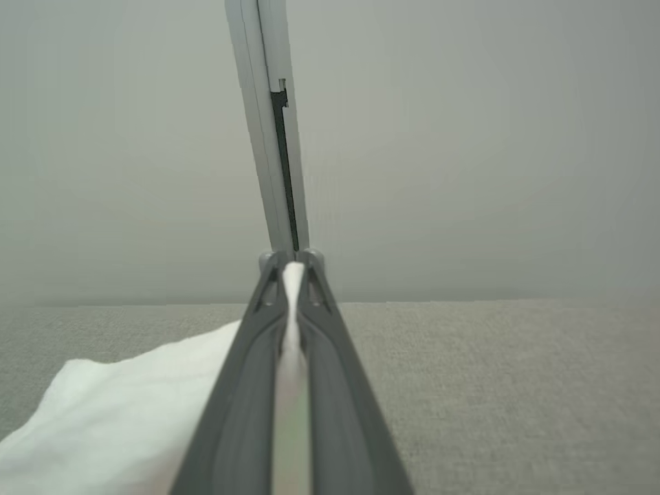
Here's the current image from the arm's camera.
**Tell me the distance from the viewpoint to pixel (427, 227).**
53.2 cm.

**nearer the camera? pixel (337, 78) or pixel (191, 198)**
Pixel (337, 78).

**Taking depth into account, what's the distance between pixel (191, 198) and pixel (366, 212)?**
27.2 cm.

